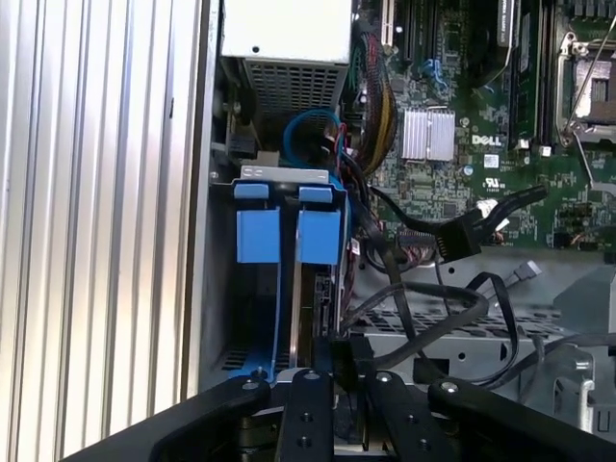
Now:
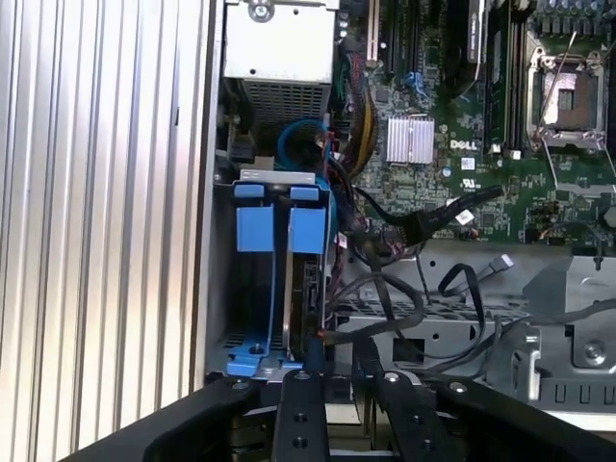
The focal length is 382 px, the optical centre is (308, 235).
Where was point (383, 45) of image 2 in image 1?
[399, 29]
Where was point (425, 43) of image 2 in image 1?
[445, 28]
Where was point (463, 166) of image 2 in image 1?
[486, 164]
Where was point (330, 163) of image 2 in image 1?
[343, 159]
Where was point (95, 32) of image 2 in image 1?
[81, 14]
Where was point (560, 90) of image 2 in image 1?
[594, 80]
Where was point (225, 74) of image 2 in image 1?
[223, 52]
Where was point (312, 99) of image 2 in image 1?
[324, 84]
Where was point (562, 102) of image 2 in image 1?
[595, 93]
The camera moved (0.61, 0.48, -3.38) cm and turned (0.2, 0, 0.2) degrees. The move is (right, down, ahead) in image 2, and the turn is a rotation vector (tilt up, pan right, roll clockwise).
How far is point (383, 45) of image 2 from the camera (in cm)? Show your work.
Same point in image 1: (399, 29)
Lens distortion: small
With the camera's turn undone = (399, 29) rotated by (-0.2, 0, -0.2) degrees = (398, 30)
Disparity in x = 398 - 383 = 15 px
Pixels from centre = 398 - 308 = 90 px
Depth = (focal length * move right - pixels from centre * move ahead) / disparity = (382 * 0.61 - 90 * (-3.38)) / 15 = (233.02 - (-304.2)) / 15 = 537.22 / 15 = 35.8 cm
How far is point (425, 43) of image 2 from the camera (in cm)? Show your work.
Same point in image 1: (445, 28)
Lens distortion: small
With the camera's turn undone = (445, 28) rotated by (-0.2, 0, -0.2) degrees = (444, 29)
Disparity in x = 444 - 425 = 19 px
Pixels from centre = 444 - 308 = 136 px
Depth = (focal length * move right - pixels from centre * move ahead) / disparity = (382 * 0.61 - 136 * (-3.38)) / 19 = (233.02 - (-459.68)) / 19 = 692.7 / 19 = 36.5 cm
